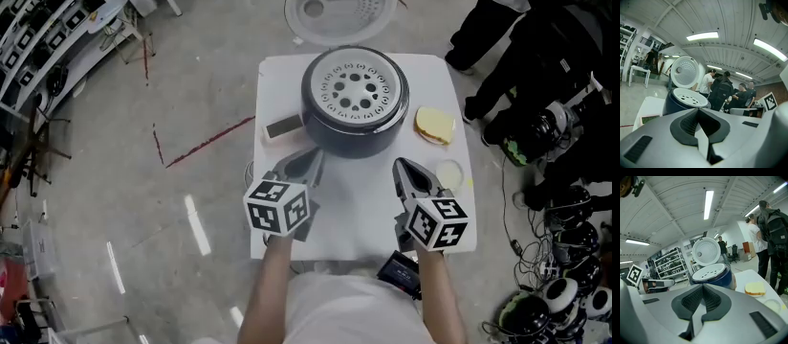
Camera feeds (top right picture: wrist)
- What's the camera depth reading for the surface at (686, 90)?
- Measured from the camera, the surface at (686, 90) is 14.3 inches away.
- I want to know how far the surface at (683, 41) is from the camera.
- Along the camera's viewing axis, the surface at (683, 41) is 85.4 inches out.
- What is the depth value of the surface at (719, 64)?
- From the lens, the surface at (719, 64) is about 141.4 inches away.
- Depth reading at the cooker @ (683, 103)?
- The camera is separated from the cooker @ (683, 103) by 7.2 inches.
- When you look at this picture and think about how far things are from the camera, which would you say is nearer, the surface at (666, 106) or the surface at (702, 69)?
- For the surface at (666, 106) versus the surface at (702, 69), closer to the camera is the surface at (666, 106).
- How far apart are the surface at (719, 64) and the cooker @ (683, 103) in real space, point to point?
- The actual distance between the surface at (719, 64) and the cooker @ (683, 103) is close to 156.1 inches.
